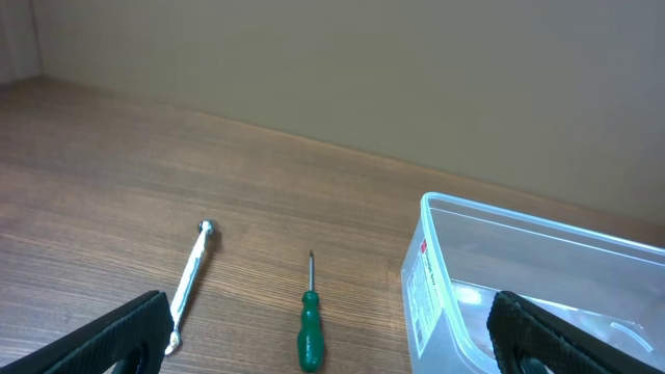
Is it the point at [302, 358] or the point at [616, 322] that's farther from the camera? the point at [616, 322]
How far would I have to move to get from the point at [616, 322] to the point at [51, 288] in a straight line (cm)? 55.8 centimeters
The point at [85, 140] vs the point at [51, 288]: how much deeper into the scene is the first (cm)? 18.1 centimeters
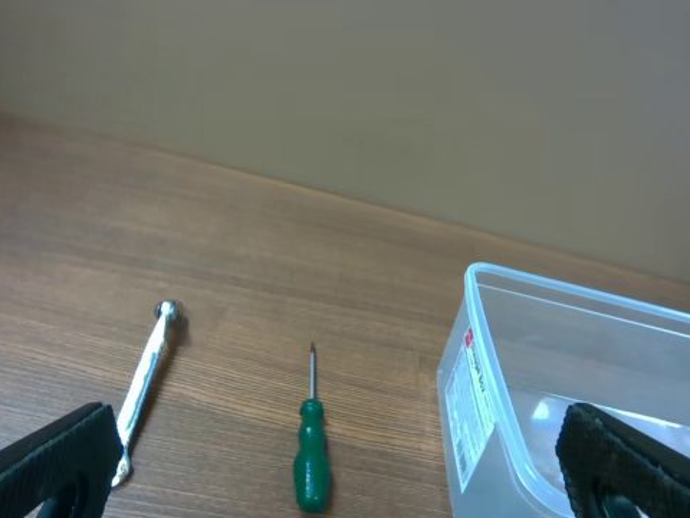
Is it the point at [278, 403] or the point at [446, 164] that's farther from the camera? the point at [446, 164]
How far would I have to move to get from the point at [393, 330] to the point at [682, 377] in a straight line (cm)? 22.7 centimeters
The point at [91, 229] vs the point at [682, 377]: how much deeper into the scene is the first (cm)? 6.3 centimeters
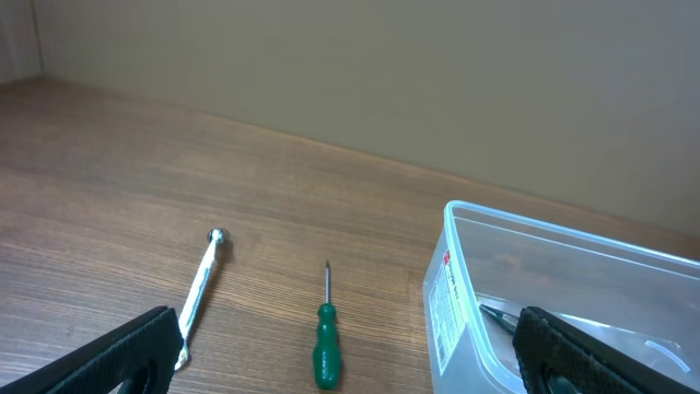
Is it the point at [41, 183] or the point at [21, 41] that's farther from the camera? the point at [21, 41]
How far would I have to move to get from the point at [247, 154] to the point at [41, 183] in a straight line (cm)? 23.1 centimeters
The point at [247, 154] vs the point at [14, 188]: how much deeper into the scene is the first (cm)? 16.5 centimeters
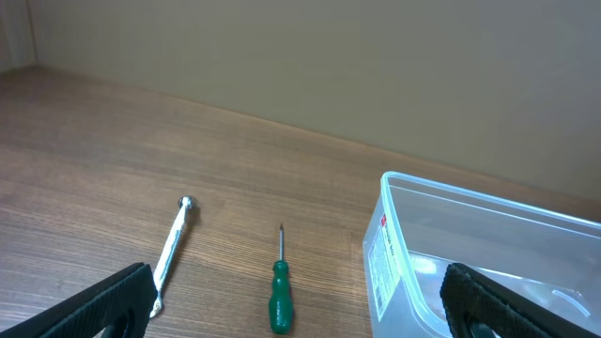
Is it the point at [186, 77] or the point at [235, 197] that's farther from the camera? the point at [186, 77]
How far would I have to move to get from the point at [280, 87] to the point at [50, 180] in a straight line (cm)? 38.0 centimeters
